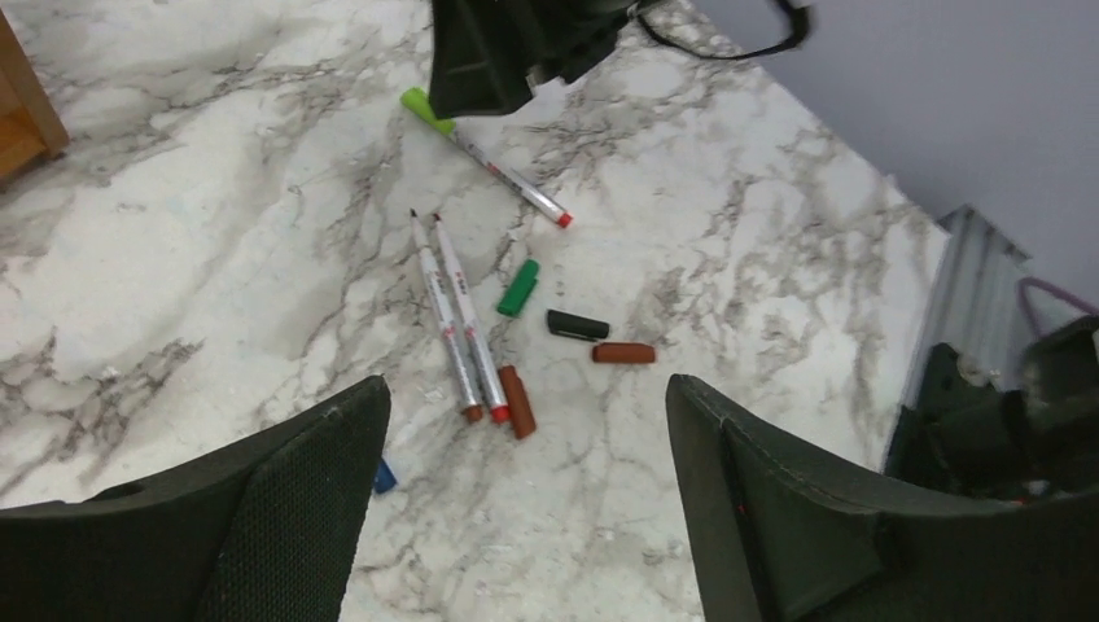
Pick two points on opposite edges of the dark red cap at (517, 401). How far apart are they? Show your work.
True size ~ 4.0 cm
Edge pixels: (508, 366), (526, 436)
Size in the image = sqrt((526 - 508)**2 + (436 - 366)**2) = 72 px
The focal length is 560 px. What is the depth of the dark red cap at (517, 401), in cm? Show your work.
Distance = focal length * true size / size in the image = 560 * 4.0 / 72 = 31.1 cm
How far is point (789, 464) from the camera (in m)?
0.085
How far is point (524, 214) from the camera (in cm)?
38.0
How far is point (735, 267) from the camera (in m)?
0.438
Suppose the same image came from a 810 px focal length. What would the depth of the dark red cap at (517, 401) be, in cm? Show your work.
Distance = focal length * true size / size in the image = 810 * 4.0 / 72 = 45.0 cm
